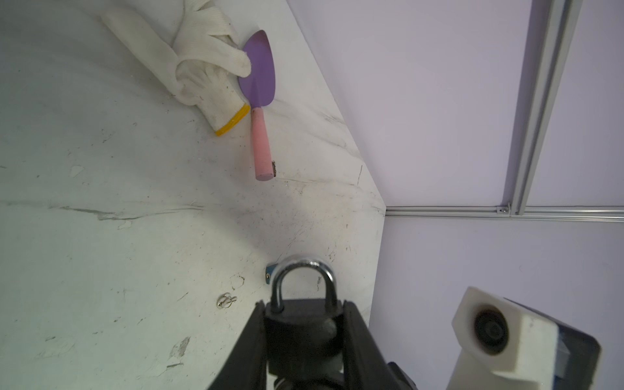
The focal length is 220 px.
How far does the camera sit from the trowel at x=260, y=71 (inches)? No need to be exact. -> 13 inches
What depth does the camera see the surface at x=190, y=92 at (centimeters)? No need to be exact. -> 25 centimeters
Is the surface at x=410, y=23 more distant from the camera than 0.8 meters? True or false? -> false
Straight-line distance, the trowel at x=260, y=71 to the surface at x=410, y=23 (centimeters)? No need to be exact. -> 29 centimeters
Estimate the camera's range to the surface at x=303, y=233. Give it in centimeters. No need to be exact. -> 43 centimeters
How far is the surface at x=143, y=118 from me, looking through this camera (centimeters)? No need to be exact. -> 22 centimeters
